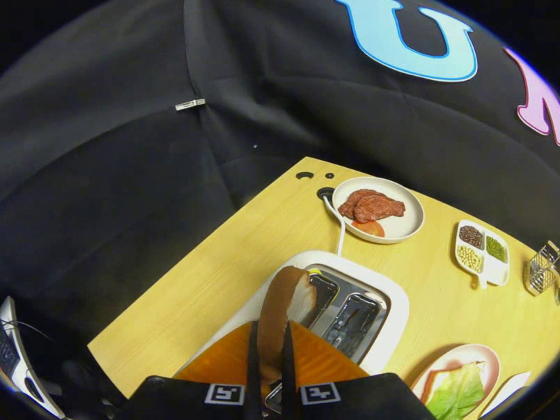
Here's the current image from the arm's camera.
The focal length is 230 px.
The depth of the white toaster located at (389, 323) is 0.142 meters.
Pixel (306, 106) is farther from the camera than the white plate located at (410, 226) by 0.186 meters.
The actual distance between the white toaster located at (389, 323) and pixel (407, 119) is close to 0.555 meters.
